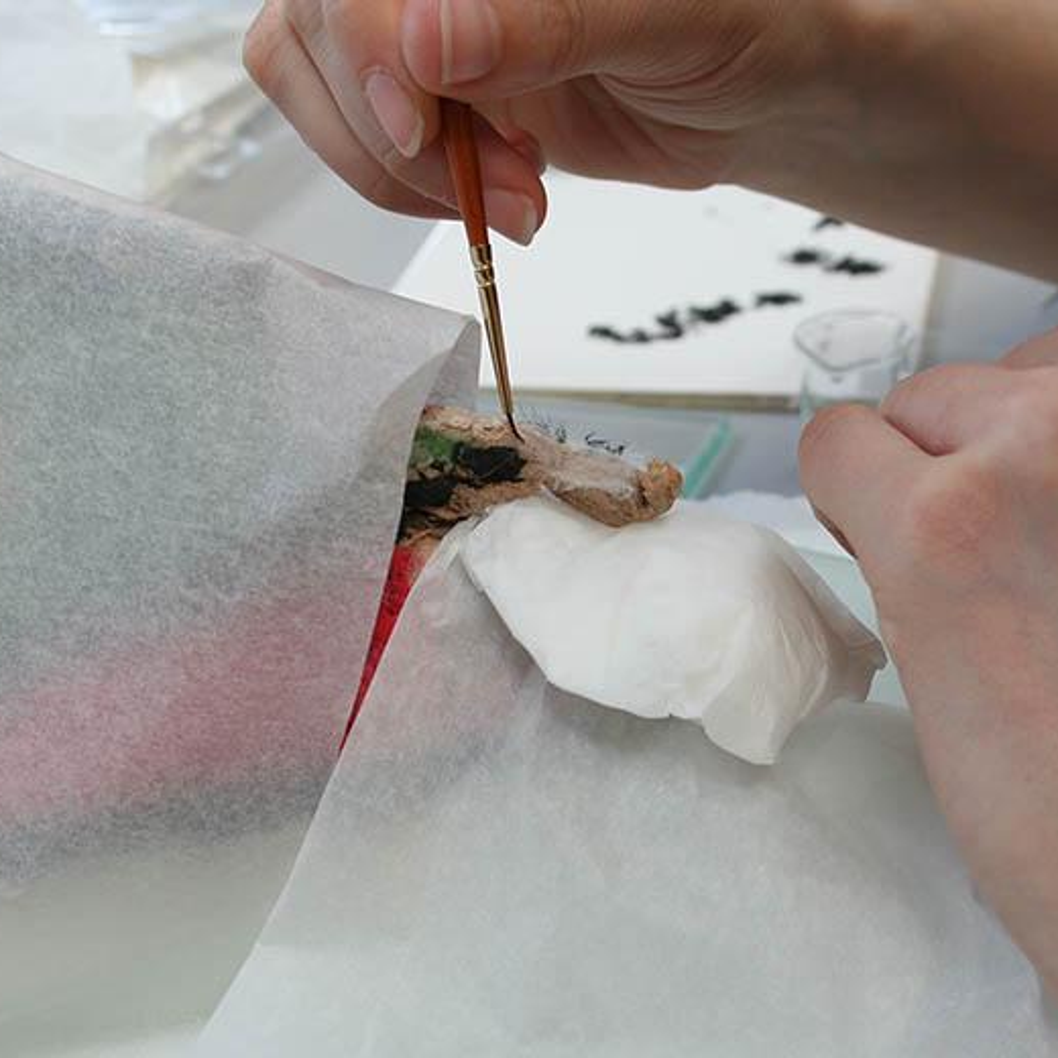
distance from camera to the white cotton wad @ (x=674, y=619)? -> The depth is 12.1 inches.
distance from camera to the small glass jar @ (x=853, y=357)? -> The depth is 20.9 inches.
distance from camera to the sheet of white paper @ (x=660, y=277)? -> The depth is 23.3 inches.
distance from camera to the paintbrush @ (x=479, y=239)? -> The depth is 14.0 inches.
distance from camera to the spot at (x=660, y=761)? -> The depth is 12.6 inches.
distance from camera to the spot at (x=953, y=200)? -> The depth is 19.2 inches.
